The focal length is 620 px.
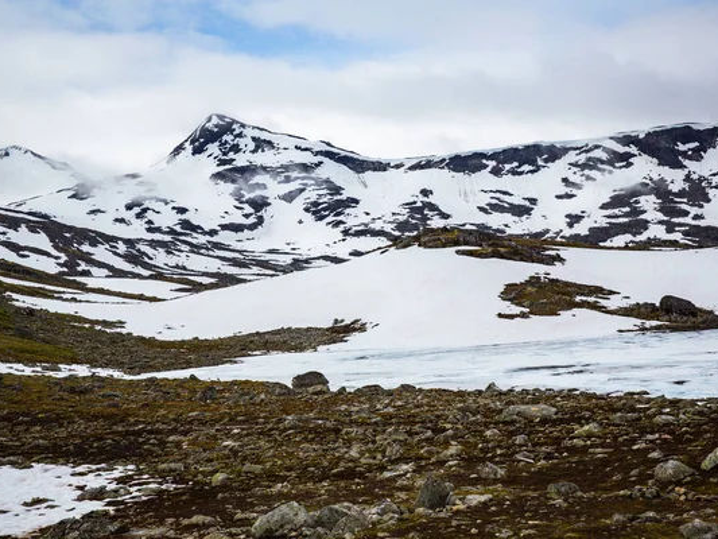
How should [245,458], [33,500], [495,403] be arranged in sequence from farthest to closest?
[495,403]
[245,458]
[33,500]

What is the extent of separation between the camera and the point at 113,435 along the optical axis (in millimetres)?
22211

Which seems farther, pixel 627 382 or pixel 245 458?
pixel 627 382

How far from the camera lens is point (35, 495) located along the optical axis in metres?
14.5

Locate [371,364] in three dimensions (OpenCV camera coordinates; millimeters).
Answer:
(1109, 8664, 55957)

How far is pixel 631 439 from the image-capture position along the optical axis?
50.8 feet

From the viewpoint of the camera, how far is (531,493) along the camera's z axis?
1112 centimetres

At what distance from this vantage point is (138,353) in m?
67.2

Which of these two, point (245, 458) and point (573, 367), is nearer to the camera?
point (245, 458)

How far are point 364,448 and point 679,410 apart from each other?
10.5 meters

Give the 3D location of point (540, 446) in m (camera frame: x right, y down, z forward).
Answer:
(4.68, 4.57, 15.79)

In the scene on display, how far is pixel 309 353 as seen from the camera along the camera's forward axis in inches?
2751

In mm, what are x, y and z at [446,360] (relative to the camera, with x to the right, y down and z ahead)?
(7955, 8278, 55764)

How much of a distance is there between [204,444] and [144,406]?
39.3ft

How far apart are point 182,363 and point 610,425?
171ft

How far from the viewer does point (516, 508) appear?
10160mm

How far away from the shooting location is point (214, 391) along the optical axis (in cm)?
3411

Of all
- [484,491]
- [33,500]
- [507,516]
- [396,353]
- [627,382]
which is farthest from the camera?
[396,353]

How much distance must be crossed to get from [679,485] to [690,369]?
28.0 m

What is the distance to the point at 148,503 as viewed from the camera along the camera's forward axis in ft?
43.2

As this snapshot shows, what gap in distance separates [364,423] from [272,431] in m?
3.32

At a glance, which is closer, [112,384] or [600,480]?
[600,480]

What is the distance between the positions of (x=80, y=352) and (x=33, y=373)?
19786 mm
